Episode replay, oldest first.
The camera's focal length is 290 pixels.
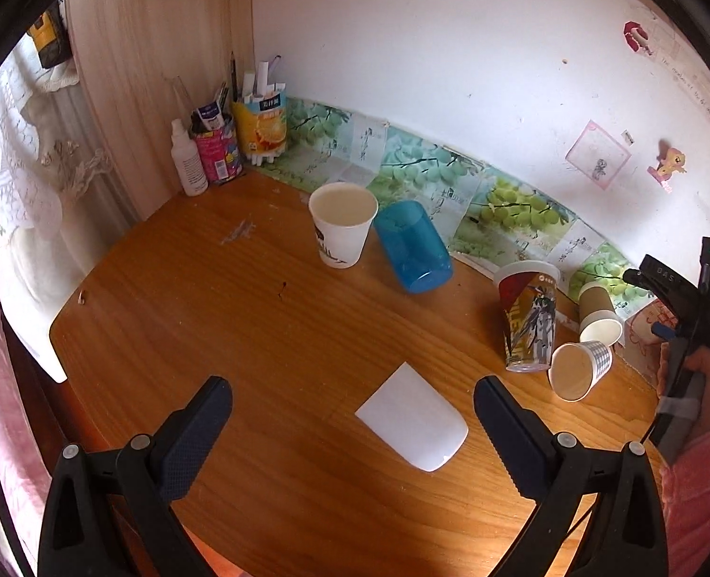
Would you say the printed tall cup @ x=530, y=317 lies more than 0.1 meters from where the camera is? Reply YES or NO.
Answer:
YES.
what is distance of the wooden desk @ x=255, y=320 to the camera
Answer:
0.308 meters.
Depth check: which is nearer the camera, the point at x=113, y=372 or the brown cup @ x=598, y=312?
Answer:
The point at x=113, y=372.
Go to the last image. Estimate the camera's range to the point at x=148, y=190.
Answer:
0.351 meters.
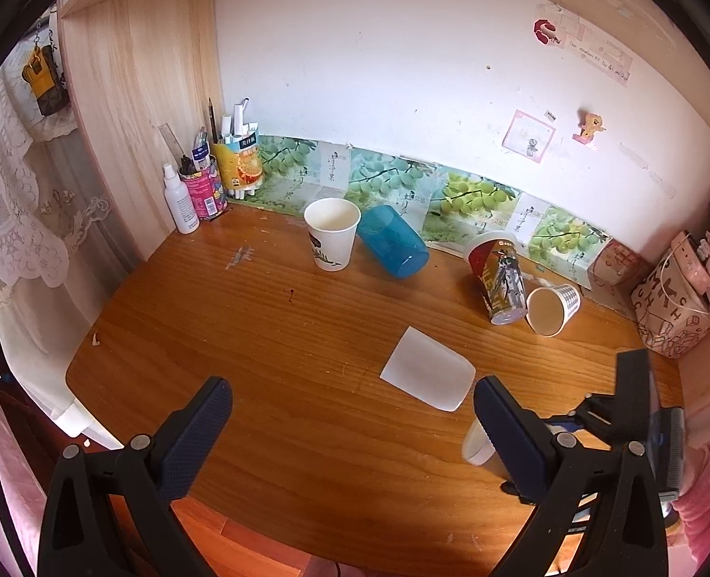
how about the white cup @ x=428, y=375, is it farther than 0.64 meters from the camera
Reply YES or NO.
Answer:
NO.
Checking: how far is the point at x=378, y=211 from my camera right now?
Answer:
0.411 meters.
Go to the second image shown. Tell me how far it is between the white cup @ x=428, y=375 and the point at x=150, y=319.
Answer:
0.377 meters.
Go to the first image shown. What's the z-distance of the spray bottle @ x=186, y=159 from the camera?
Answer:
0.350 meters.
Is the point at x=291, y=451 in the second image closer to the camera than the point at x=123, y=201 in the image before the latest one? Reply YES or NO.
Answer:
YES.
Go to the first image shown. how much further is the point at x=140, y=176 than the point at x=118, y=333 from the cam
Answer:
0.050 meters.
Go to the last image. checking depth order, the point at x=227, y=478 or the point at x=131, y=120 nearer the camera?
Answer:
The point at x=227, y=478.
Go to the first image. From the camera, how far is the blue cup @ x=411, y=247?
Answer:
0.319 meters.
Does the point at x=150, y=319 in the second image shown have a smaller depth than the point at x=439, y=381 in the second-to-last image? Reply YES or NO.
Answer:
NO.
